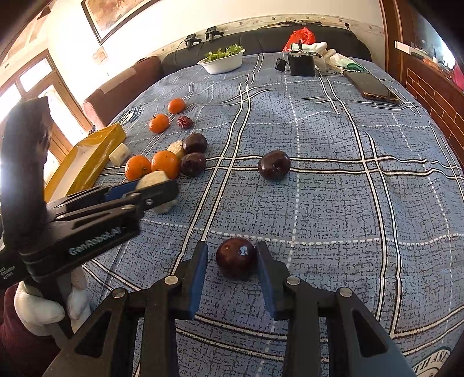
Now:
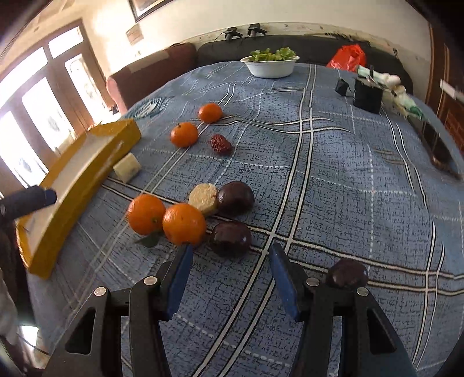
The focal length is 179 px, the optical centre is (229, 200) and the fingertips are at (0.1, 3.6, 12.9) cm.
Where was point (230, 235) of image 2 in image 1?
[191, 157]
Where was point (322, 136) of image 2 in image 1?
[256, 99]
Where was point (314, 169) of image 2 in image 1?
[250, 119]
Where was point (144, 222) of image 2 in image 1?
[137, 170]
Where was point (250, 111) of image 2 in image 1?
[206, 98]
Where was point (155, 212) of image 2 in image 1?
[143, 163]
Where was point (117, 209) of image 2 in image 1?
[115, 182]
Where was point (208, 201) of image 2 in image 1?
[177, 149]
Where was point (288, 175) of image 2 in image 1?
[230, 125]
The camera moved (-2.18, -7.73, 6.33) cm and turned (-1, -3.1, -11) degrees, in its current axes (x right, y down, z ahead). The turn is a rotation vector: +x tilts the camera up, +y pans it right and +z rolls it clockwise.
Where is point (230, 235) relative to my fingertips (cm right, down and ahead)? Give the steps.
In image 1: (191, 157)
Lens distortion: small
Without the rotation = (191, 157) rotated by (1, 3.1, 11) degrees = (210, 149)
Disparity in y = 149 - 235 = -86 px
Pixels from centre = 149 - 200 = -51 px
Depth = (focal length × move down - pixels from centre × move ahead) / disparity = (179 × (-7.73) - (-51) × 6.33) / (-86) = (-1383.67 - (-322.83)) / (-86) = -1060.84 / (-86) = 12.3 cm
Right of the camera = (x - centre x) × depth / focal length = (230 - 229) × 12.3 / 179 = 0.1 cm
Down from the camera = (y - centre y) × depth / focal length = (235 - 200) × 12.3 / 179 = 2.4 cm
Offset = (right, down, depth) - fingertips = (0.1, 2.4, 12.3) - (0.1, 3.6, 12.9) = (0.0, -1.2, -0.6) cm
Would the fingertips close on that exact spot? maybe
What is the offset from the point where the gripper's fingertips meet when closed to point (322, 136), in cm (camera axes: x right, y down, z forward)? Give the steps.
In image 1: (256, 99)
Lens distortion: too large to triangulate
Depth by eye ≈ 17.6 cm
Right of the camera ≈ 10.7 cm
Down from the camera ≈ -7.3 cm
Offset = (right, down, depth) - fingertips = (10.7, -7.3, 17.6) - (0.1, 3.6, 12.9) = (10.6, -10.9, 4.7) cm
Would the fingertips close on that exact spot? no
